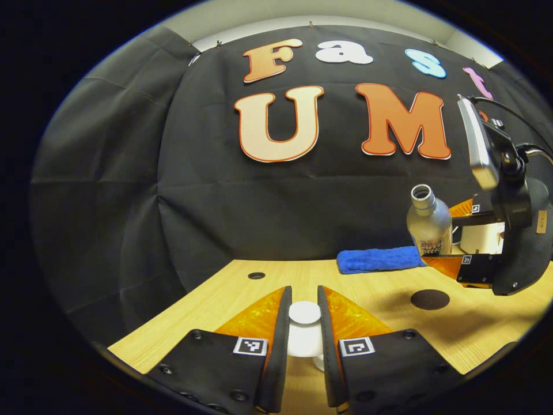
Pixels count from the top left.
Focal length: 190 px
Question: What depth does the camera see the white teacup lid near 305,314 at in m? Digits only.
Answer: 0.097

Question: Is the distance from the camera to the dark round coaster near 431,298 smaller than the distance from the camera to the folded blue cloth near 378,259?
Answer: yes

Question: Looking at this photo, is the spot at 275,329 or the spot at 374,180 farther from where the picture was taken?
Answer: spot at 374,180

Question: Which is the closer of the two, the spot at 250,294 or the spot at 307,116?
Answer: spot at 250,294

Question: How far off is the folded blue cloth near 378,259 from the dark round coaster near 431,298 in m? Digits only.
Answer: 0.236

